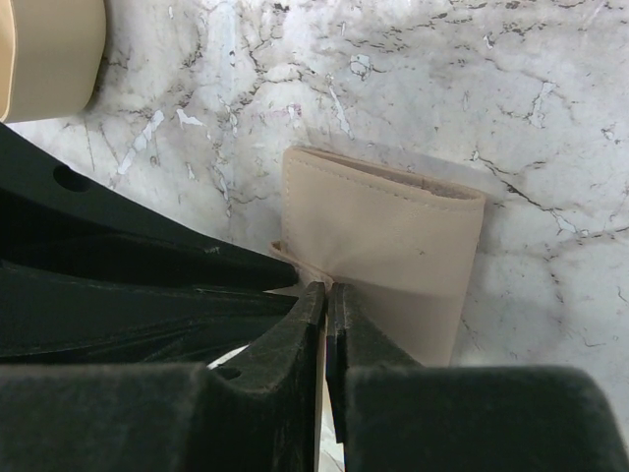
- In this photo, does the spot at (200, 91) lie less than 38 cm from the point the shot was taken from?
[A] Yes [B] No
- A
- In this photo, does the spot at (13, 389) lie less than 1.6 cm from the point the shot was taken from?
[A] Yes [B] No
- B
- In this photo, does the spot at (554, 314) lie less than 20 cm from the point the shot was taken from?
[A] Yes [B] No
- A
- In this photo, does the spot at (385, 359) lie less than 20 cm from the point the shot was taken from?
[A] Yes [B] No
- A
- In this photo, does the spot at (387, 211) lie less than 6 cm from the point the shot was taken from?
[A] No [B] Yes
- A
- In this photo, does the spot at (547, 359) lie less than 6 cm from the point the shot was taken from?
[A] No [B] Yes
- A
